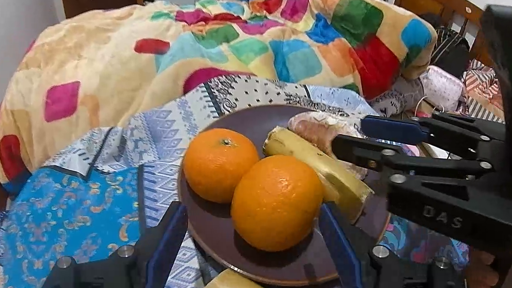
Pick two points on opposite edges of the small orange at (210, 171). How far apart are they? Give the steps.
True size ~ 5.8 cm
Edges: (196, 193), (237, 132)
Apparent size = sqrt((237 - 196)**2 + (193 - 132)**2) = 73 px
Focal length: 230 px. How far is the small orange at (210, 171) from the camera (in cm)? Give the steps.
Distance from the camera = focal length * true size / apparent size = 230 * 5.8 / 73 = 18.3 cm
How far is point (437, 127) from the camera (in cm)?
13.2
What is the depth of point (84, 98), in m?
0.335
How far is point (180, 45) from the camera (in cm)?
40.6
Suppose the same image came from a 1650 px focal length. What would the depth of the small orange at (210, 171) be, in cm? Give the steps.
Distance from the camera = focal length * true size / apparent size = 1650 * 5.8 / 73 = 131.1 cm
